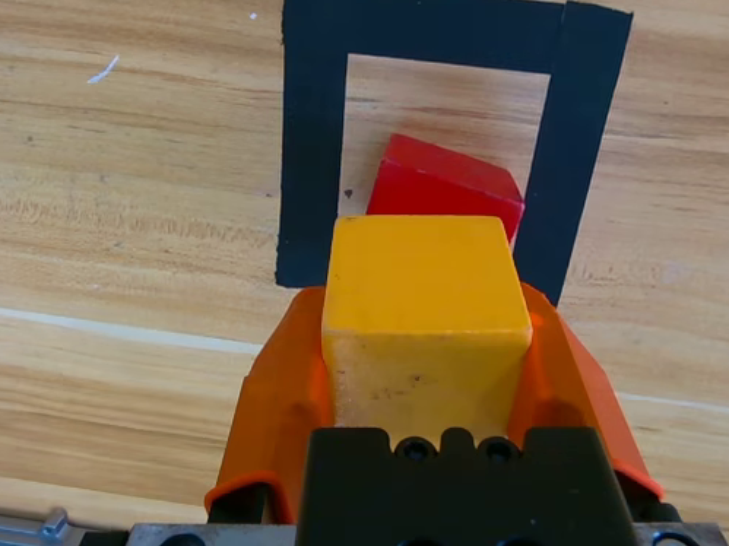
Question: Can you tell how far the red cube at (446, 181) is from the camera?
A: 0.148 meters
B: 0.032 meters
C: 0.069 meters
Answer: A

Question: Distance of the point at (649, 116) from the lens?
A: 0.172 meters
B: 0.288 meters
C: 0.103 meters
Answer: A

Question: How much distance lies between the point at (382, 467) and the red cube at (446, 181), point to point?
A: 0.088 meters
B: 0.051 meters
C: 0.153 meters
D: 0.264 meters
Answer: A

